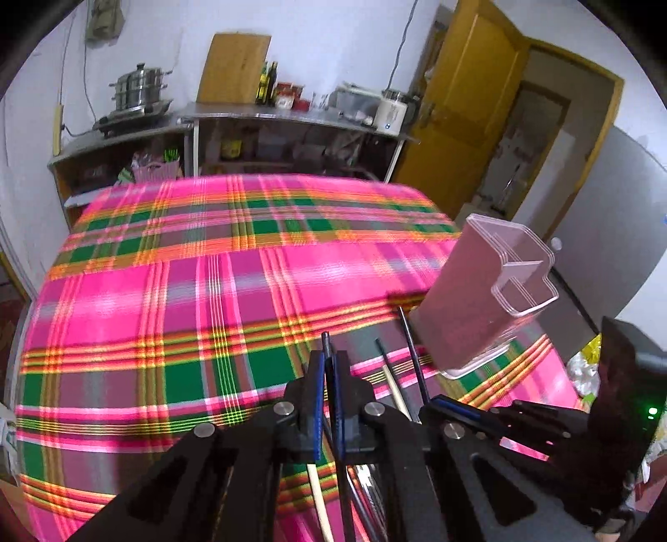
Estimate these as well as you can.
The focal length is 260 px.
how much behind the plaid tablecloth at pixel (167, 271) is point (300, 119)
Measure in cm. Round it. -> 67
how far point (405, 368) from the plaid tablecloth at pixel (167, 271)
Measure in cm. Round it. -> 28
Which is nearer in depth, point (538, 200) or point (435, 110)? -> point (435, 110)
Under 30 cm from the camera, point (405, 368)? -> yes
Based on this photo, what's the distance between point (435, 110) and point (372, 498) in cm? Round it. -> 166
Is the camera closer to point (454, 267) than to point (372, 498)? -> no
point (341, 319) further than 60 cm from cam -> no
